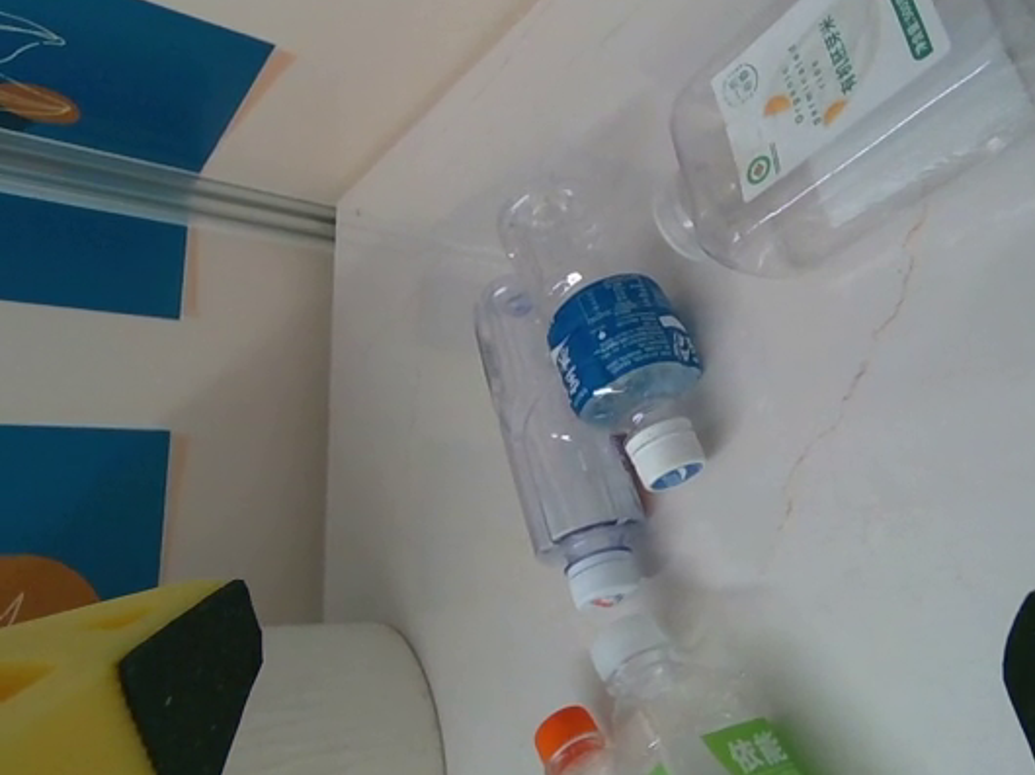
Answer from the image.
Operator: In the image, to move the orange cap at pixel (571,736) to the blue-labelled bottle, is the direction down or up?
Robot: up
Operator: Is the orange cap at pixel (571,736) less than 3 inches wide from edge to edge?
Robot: Yes.
